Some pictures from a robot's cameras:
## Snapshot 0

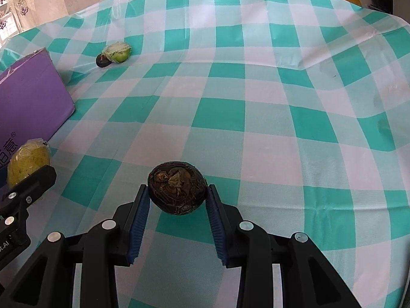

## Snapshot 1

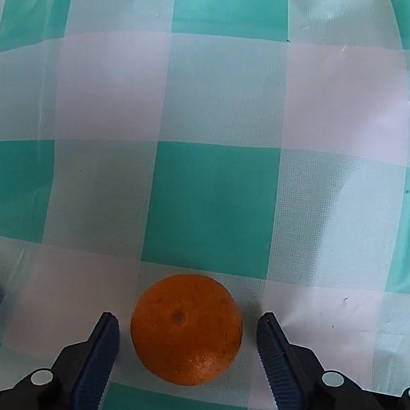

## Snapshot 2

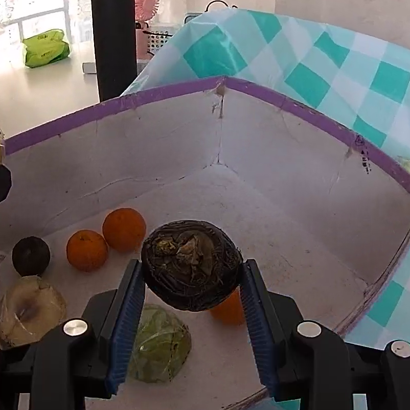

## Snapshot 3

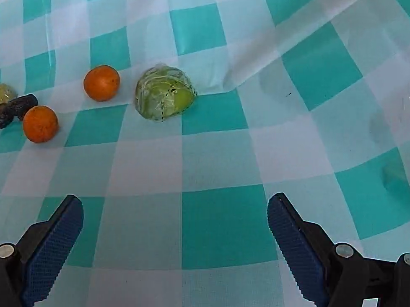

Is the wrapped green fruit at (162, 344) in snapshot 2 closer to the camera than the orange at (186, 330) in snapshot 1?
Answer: Nope.
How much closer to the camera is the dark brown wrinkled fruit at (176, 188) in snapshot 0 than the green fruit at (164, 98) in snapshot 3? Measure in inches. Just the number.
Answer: 4.7
